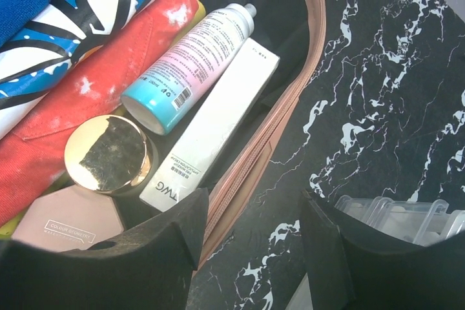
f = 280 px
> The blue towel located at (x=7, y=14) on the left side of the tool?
yes
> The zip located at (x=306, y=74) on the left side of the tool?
no
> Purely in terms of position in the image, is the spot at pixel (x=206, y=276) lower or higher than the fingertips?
lower
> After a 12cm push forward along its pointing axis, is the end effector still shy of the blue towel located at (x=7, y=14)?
no
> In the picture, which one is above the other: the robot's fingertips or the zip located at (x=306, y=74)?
the zip located at (x=306, y=74)
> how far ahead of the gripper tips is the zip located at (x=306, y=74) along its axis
about 11.1cm
